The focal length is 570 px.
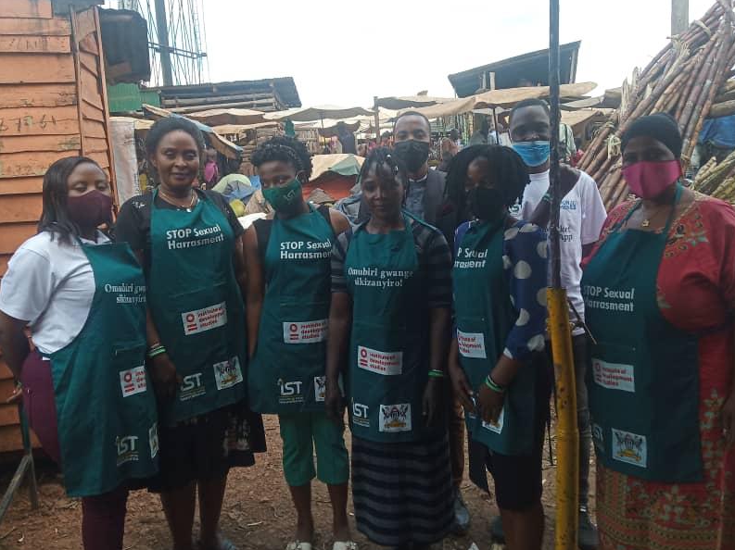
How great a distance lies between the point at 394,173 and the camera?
257 cm

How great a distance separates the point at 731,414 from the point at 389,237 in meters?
1.45

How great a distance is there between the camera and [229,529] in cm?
344

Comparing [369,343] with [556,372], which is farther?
[369,343]

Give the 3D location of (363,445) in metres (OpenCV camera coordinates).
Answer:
(-0.02, 0.82, 2.78)

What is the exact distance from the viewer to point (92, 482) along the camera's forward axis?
2312mm

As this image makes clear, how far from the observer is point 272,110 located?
52.6 feet

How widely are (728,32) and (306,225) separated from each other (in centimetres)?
433

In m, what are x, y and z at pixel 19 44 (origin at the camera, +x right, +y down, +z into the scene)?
(-2.36, -1.56, 3.85)

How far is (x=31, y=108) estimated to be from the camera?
3.89 meters

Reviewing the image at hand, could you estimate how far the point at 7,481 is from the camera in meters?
4.14

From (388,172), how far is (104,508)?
1.88 metres

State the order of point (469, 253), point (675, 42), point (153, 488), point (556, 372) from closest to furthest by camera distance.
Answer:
point (556, 372), point (469, 253), point (153, 488), point (675, 42)

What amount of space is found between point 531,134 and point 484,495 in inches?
87.8

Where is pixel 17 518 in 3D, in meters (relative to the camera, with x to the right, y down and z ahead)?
(-2.21, 1.53, 3.67)

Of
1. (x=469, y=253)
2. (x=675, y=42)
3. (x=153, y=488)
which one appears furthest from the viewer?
(x=675, y=42)

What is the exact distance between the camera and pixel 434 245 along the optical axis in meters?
2.58

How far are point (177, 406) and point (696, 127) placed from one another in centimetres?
470

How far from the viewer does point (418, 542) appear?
9.00 feet

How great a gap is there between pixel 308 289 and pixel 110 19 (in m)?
3.40

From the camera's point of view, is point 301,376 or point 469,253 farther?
point 301,376

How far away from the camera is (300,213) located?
2830mm

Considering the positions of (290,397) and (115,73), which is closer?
(290,397)
